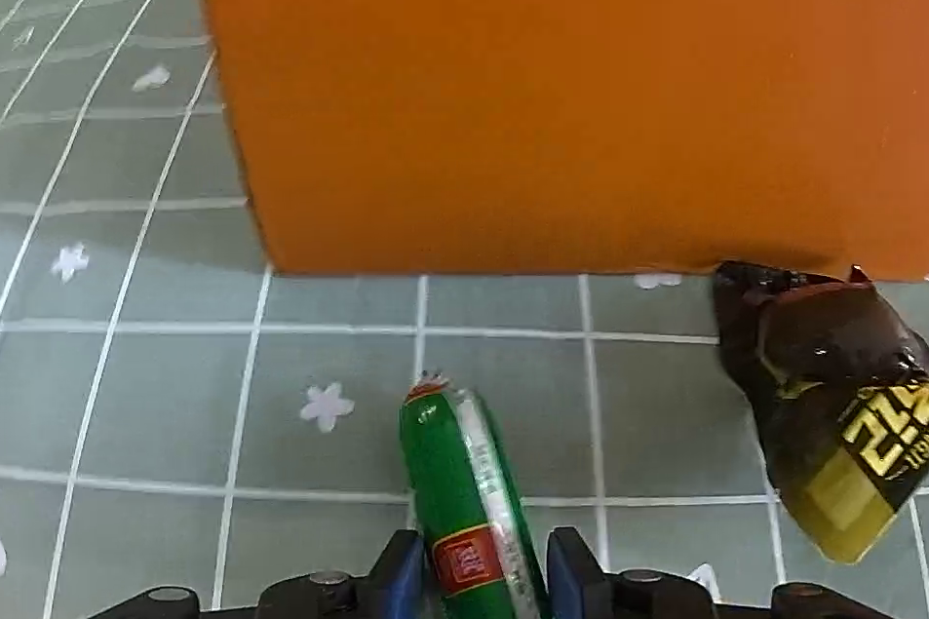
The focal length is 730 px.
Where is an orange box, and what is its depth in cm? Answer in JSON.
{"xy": [664, 104], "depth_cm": 15.8}
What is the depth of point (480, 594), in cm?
14.2
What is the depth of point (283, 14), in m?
0.132
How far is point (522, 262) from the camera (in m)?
0.210
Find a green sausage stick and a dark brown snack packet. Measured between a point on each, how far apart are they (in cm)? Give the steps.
Green sausage stick: at (482, 553), depth ≈ 14.5 cm
Dark brown snack packet: at (838, 406), depth ≈ 16.6 cm
Gap across the image ≈ 9.3 cm
Depth gap = 16.6 − 14.5 = 2.1 cm
Straight-line distance = √(gap across the image² + depth gap²) = √(9.3² + 2.1²) = 9.5 cm
